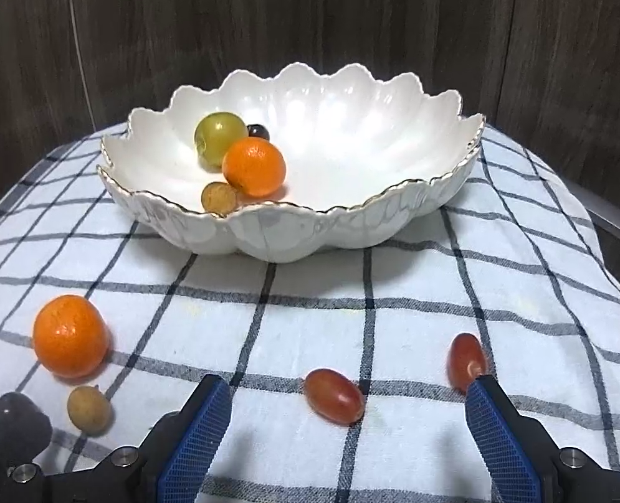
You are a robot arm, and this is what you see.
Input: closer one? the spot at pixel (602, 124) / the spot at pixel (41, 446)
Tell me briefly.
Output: Pretty sure it's the spot at pixel (41, 446).
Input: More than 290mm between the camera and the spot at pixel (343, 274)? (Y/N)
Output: N.
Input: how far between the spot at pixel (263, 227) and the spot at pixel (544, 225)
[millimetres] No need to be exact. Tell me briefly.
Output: They're about 211mm apart.
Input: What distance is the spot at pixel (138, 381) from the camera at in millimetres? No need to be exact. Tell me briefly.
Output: Somewhere near 173mm.
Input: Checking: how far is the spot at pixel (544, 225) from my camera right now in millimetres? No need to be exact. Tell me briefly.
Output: That's 249mm.
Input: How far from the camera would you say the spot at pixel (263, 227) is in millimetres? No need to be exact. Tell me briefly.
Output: Depth: 172mm.
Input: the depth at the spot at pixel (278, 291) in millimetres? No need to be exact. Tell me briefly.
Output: Approximately 221mm.
